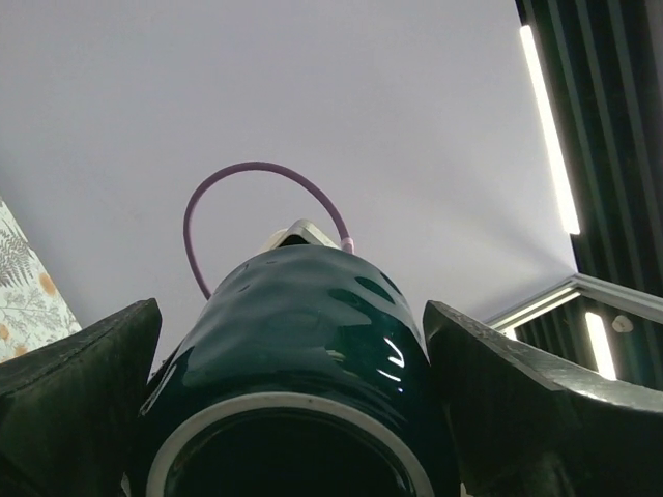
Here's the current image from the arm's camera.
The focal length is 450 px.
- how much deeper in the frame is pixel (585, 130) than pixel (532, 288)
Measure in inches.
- Roughly 50.6 inches
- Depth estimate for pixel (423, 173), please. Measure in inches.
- Roughly 34.3 inches
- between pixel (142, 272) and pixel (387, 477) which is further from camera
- Pixel (142, 272)
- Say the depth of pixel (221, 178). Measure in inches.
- Roughly 30.3 inches
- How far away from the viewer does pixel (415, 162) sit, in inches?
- Roughly 33.9 inches
